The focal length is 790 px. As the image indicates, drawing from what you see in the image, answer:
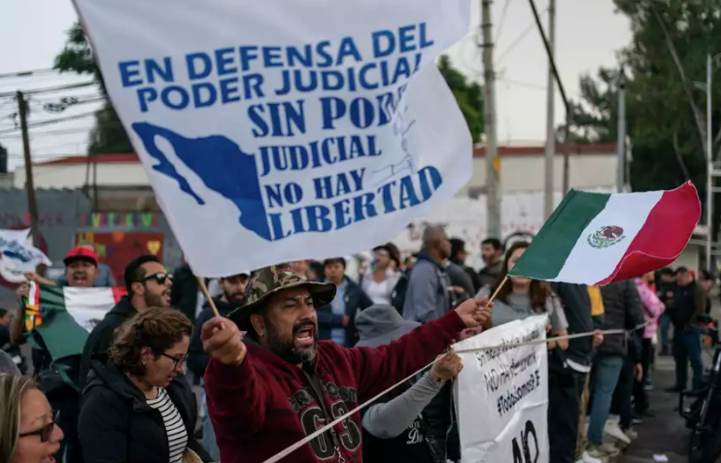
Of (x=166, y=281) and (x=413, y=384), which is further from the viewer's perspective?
(x=166, y=281)

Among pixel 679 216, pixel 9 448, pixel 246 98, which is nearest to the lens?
pixel 9 448

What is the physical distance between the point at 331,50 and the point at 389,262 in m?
6.82

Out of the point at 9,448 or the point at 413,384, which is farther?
the point at 413,384

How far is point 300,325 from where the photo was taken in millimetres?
2864

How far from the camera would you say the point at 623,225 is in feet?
13.0

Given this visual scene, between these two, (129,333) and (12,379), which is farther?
(129,333)

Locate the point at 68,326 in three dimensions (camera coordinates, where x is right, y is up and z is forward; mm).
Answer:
(-1947, -635, 5282)

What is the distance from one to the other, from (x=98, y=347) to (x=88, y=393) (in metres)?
1.21

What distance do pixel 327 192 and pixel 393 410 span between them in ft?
4.30

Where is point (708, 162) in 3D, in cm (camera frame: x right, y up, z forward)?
(1545, 306, 3496)

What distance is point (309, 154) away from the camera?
263cm

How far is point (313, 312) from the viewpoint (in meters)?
2.93

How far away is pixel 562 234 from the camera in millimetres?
4087

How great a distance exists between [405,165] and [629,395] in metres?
6.13

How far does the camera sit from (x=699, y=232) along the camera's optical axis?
37.7 metres

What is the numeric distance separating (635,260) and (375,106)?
5.34 ft

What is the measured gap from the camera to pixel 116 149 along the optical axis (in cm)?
5005

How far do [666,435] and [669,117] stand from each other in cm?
3351

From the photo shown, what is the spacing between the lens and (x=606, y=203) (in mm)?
4218

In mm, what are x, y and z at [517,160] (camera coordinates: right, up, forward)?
(6159, 2783, 30980)

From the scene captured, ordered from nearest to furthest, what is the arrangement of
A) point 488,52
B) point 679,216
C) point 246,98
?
1. point 246,98
2. point 679,216
3. point 488,52

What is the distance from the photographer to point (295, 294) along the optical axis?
2874 mm
